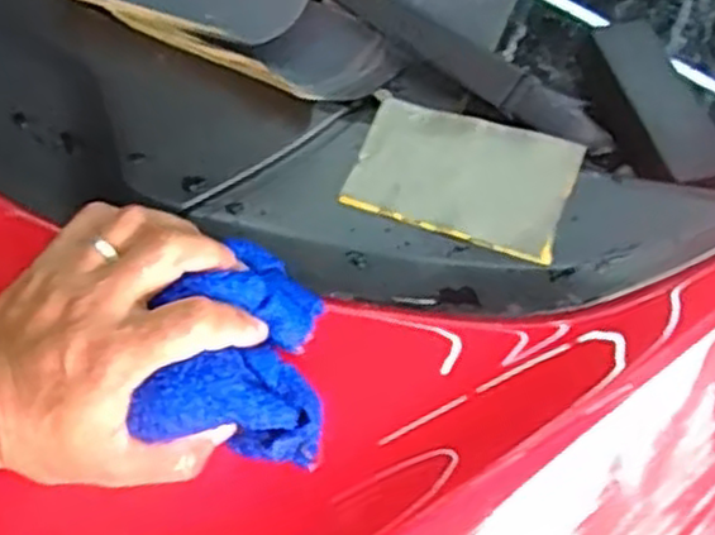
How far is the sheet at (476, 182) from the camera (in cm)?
49.9
